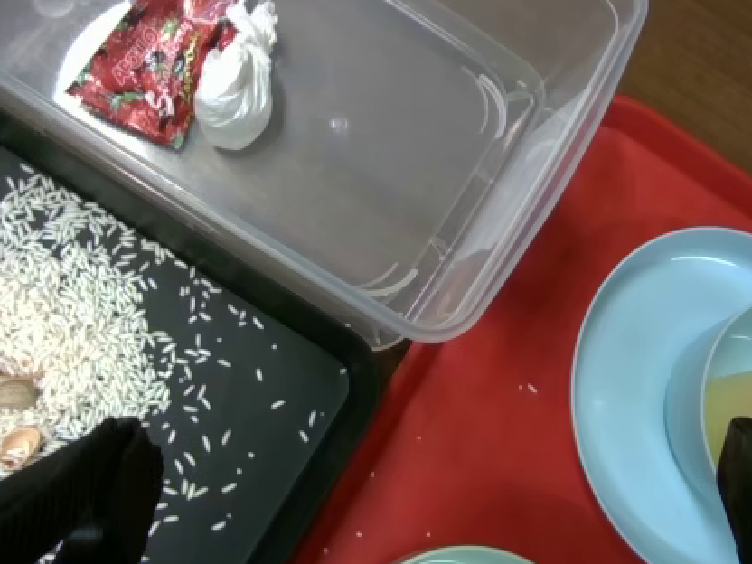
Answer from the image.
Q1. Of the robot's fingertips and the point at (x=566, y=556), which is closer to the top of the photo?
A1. The robot's fingertips.

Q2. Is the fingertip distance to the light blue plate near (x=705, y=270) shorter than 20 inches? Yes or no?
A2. Yes.

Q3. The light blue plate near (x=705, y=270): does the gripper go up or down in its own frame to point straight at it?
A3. Down.

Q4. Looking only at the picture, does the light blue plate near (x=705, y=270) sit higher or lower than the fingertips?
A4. Higher.

